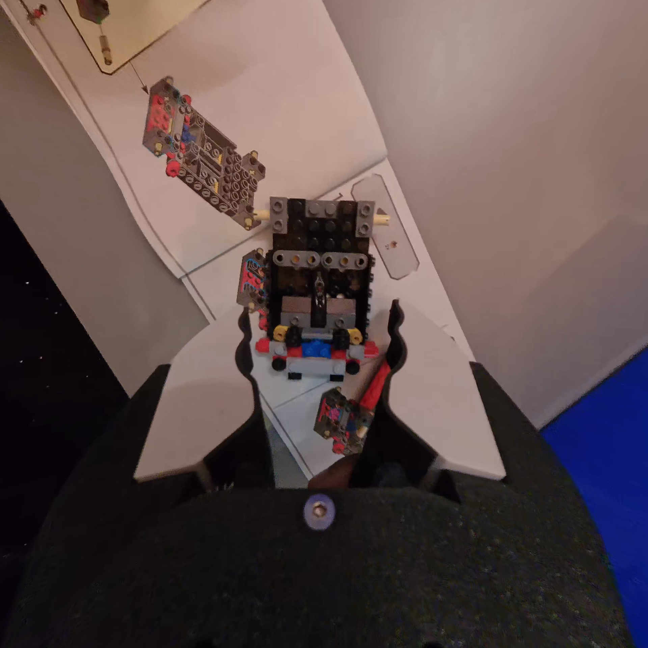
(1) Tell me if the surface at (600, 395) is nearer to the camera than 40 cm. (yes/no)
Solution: yes
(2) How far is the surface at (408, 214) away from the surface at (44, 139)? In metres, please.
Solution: 0.193 m
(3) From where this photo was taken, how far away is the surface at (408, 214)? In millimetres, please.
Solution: 143 mm
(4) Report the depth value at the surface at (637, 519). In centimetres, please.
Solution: 10.7 cm
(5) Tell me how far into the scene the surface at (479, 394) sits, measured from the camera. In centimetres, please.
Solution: 7.7 cm
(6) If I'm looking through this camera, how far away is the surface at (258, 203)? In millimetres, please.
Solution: 139 mm
